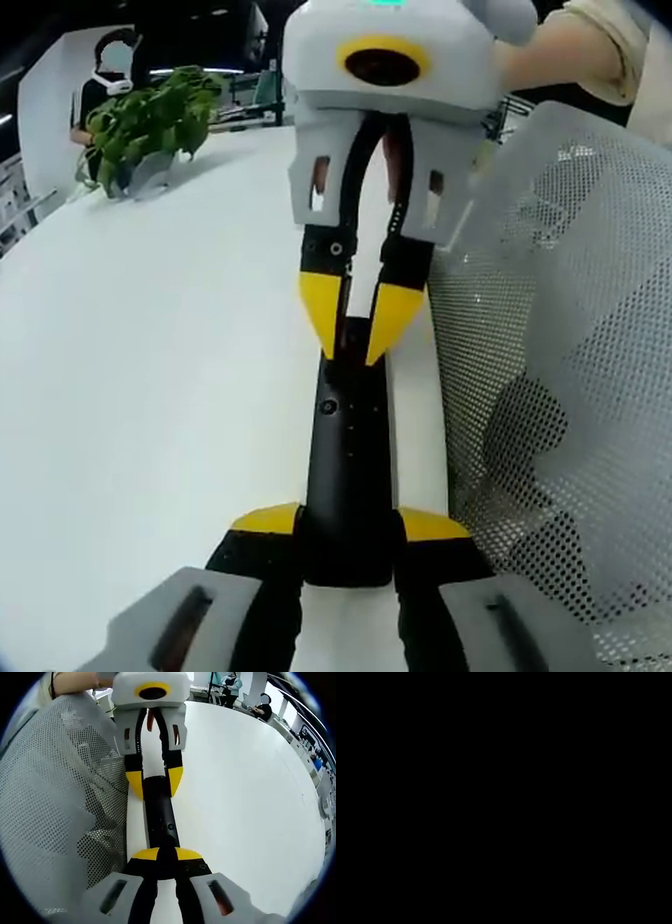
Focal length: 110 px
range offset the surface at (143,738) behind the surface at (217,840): 11.5 centimetres.
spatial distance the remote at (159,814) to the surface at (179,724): 12.3 centimetres.
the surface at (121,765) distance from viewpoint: 20.5 centimetres.
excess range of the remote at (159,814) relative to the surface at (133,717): 4.9 centimetres.
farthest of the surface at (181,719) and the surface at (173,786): The surface at (173,786).
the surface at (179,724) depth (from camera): 11.7 centimetres.
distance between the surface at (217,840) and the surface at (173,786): 10.5 centimetres.
